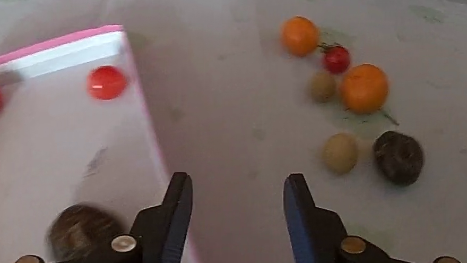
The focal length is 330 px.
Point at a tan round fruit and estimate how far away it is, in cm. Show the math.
Position in the image: (340, 148)
Endpoints: (339, 133), (339, 174)
Span in the image = 174 - 133 = 41 px
Physical span ≈ 2.9 cm
Distance from the camera = focal length · physical span / span in the image = 330 · 2.9 / 41 = 23.3 cm
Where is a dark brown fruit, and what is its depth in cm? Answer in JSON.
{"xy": [399, 158], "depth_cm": 20.7}
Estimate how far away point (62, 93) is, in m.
0.242
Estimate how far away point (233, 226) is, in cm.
19.1
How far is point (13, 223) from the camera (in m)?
0.167
